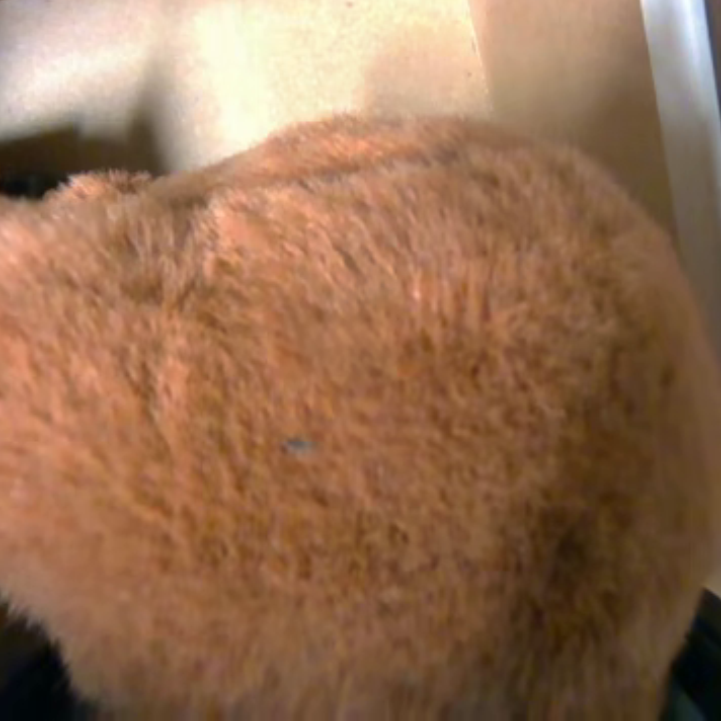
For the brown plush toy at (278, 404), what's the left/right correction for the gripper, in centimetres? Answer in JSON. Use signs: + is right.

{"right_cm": -1.0}

